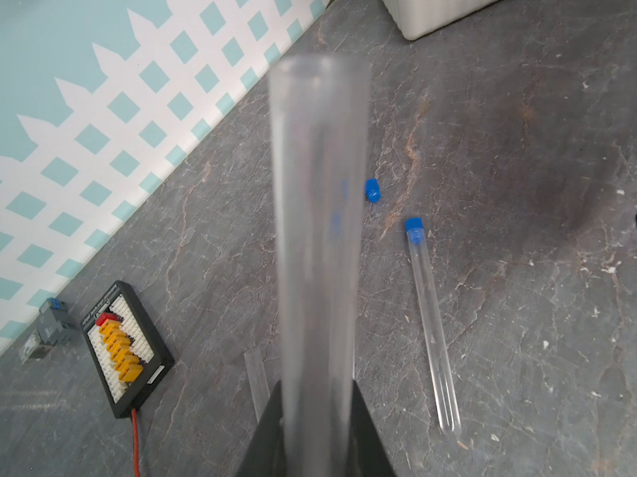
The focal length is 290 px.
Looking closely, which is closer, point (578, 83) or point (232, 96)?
point (578, 83)

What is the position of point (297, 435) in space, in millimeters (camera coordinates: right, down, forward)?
(-5, 44, 67)

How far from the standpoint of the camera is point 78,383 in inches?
13.34

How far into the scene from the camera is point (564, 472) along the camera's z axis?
0.18 metres

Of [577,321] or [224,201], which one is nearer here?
[577,321]

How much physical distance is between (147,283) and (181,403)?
0.16 m

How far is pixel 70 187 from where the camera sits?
0.41 meters

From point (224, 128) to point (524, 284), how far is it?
432 millimetres

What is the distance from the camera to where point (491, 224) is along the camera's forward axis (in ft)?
0.83

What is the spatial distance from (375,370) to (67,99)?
1.557 feet

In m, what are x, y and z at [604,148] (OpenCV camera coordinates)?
(0.245, -0.072, 0.246)

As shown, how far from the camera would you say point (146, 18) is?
37.4 cm

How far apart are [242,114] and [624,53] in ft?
1.48

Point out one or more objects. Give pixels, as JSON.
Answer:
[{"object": "clear test tube", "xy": [319, 210]}]

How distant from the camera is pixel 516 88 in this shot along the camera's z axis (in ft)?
0.98

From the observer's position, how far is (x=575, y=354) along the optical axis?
198 millimetres

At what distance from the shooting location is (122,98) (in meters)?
0.40
